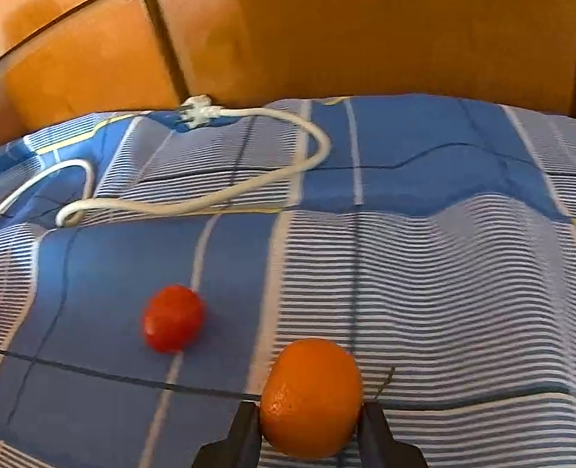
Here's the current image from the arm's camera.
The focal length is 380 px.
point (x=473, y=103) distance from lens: 10.6 inches
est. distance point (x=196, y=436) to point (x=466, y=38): 13.5 inches
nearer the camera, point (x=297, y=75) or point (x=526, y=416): Point (x=526, y=416)
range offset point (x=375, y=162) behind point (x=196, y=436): 4.3 inches
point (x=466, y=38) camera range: 10.6 inches
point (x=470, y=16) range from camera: 10.0 inches
